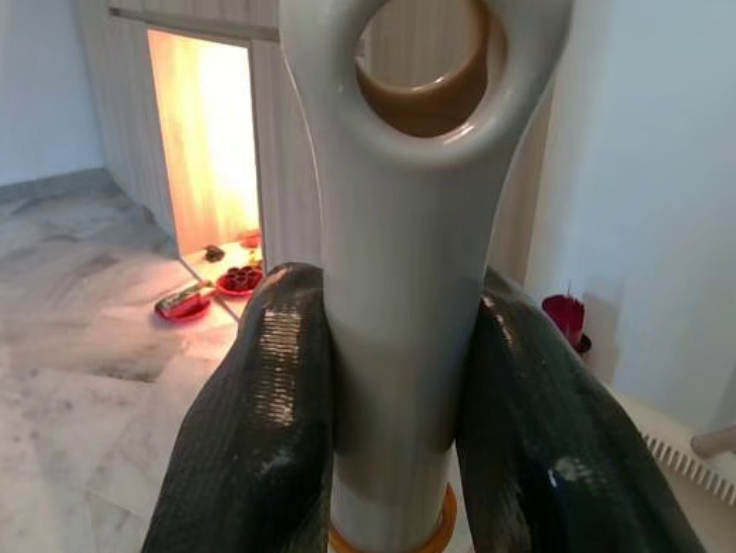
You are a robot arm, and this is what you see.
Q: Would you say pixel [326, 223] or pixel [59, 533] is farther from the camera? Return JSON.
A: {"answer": "pixel [59, 533]"}
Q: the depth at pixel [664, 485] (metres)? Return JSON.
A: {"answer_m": 0.060}
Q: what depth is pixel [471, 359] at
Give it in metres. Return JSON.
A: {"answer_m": 0.077}
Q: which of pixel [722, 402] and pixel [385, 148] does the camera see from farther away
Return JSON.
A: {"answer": "pixel [722, 402]"}
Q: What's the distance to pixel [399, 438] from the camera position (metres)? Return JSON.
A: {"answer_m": 0.083}
